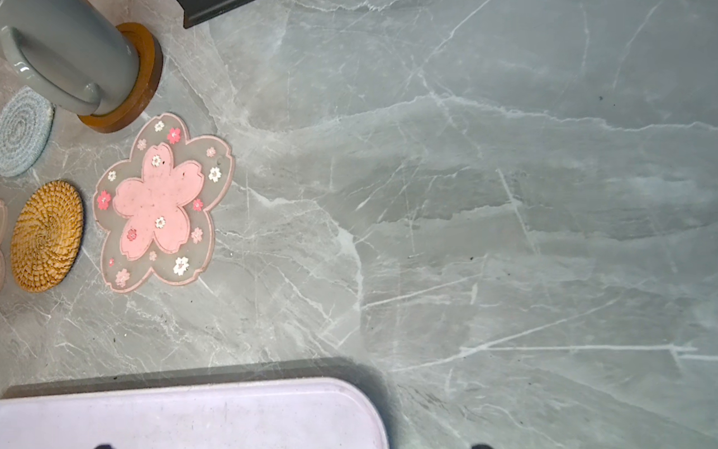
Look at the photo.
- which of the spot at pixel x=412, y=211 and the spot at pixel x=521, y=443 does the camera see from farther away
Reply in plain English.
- The spot at pixel x=412, y=211, by depth.
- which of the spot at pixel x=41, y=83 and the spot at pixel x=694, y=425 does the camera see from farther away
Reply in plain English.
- The spot at pixel x=41, y=83, by depth.
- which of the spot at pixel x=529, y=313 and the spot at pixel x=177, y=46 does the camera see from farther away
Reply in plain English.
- The spot at pixel x=177, y=46, by depth.
